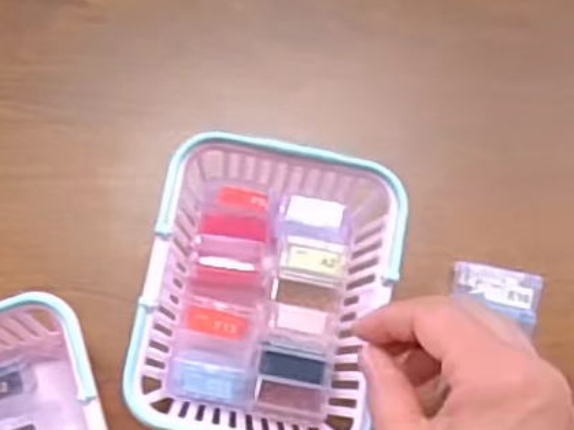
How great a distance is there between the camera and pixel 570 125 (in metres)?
0.56

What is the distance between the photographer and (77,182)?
1.757 feet

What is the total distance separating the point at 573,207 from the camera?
0.55 m

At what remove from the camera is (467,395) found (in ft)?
1.08

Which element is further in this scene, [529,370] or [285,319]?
[285,319]

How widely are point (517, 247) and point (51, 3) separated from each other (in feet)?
1.13

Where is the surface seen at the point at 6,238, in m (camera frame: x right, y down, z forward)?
(-0.184, 0.016, 0.529)

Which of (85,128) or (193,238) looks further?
(85,128)

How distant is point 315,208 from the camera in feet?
1.57

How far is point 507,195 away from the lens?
54.6 centimetres

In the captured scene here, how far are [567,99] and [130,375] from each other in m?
0.34

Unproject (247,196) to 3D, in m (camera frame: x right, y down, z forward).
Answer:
(-0.023, -0.011, 0.481)

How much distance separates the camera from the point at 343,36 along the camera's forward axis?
55.6 cm

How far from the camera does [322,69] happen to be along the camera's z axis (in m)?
0.55

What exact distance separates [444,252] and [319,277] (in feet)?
0.33

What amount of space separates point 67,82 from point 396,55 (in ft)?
0.72

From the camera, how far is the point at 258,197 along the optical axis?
48.1 centimetres

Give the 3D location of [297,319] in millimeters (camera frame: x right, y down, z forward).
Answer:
(6, 58, 462)

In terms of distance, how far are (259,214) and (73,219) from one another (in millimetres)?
134

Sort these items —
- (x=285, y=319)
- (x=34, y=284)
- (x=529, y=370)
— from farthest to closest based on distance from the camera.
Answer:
(x=34, y=284) > (x=285, y=319) > (x=529, y=370)

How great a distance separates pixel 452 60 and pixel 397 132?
0.07 m

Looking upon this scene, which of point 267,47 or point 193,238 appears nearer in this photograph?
point 193,238

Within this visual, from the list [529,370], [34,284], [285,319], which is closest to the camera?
[529,370]
